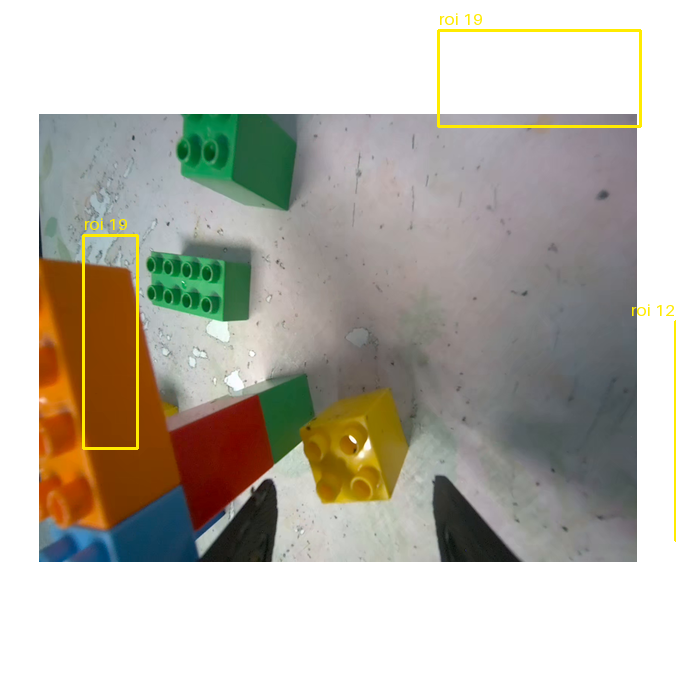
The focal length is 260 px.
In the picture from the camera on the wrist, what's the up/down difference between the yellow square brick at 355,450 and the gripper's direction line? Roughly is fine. up: 1 centimetre
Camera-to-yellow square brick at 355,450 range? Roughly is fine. approximately 10 centimetres
